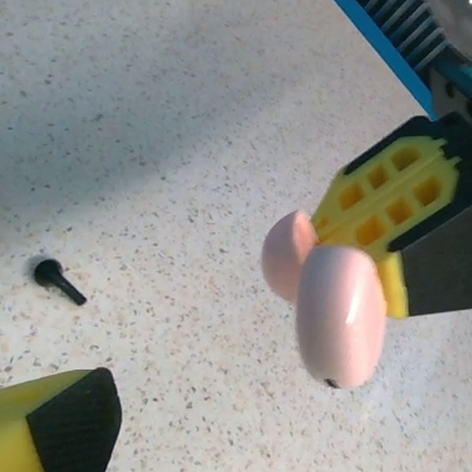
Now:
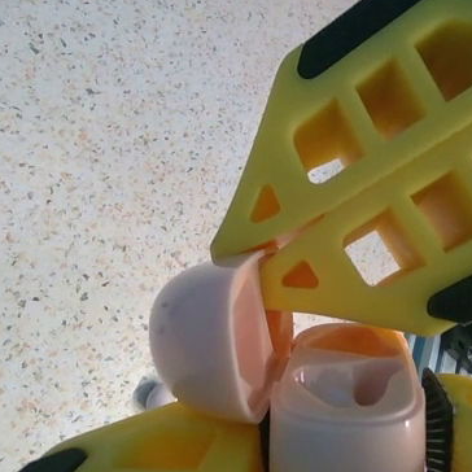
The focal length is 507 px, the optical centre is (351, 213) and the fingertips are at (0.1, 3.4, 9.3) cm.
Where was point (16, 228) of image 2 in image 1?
[153, 342]
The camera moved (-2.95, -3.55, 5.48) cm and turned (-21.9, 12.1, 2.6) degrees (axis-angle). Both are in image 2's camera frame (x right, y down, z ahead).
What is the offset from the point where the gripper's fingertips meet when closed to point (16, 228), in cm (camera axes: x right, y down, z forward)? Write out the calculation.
In image 1: (153, 342)
Lens distortion: small
Without the rotation = (153, 342) rotated by (21.9, -12.1, -2.6) degrees = (26, 160)
Shift in y = 160 - 228 = -68 px
Pixels from centre = 160 - 213 = -53 px
Depth = (focal length · move down - pixels from centre · move ahead) / shift = (507 · (-3.55) - (-53) · 5.48) / (-68) = (-1799.85 - (-290.44)) / (-68) = -1509.41 / (-68) = 22.2 cm
Right of the camera ≈ -14.9 cm
Down from the camera ≈ 0.7 cm
Offset = (right, down, depth) - fingertips = (-14.9, 0.7, 22.2) - (0.1, 3.4, 9.3) = (-15.0, -2.7, 12.9) cm
Between the fingers? no
